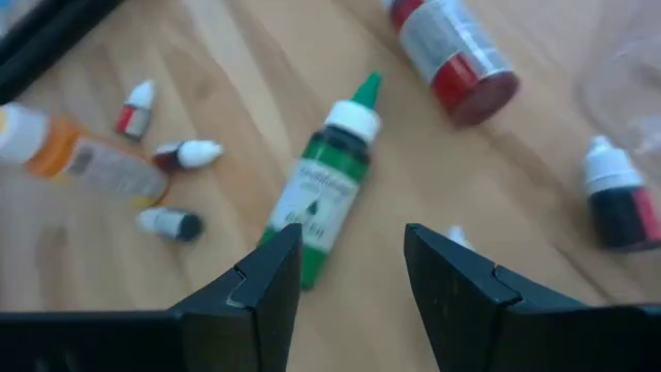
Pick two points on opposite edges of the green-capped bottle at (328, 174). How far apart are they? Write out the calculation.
Physical span ≈ 3.4 cm
Opposite edges: (298, 160), (358, 189)
Span in the image = √((358 - 298)² + (189 - 160)²) = 67 px
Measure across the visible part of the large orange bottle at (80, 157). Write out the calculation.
Physical span ≈ 2.8 cm
Opposite edges: (74, 180), (88, 132)
Span in the image = √((88 - 74)² + (180 - 132)²) = 50 px
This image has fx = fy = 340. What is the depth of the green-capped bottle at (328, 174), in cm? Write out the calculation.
Depth = focal length × physical span / span in the image = 340 × 3.4 / 67 = 17.3 cm
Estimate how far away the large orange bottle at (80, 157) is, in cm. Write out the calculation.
Depth = focal length × physical span / span in the image = 340 × 2.8 / 50 = 19.0 cm
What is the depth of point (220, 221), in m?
0.213
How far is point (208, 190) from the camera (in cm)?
22.5
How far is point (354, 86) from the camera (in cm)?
20.8
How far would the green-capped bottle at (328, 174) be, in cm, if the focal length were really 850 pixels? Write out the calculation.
Depth = focal length × physical span / span in the image = 850 × 3.4 / 67 = 43.1 cm
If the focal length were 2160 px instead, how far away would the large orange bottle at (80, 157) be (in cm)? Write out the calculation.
Depth = focal length × physical span / span in the image = 2160 × 2.8 / 50 = 121.0 cm
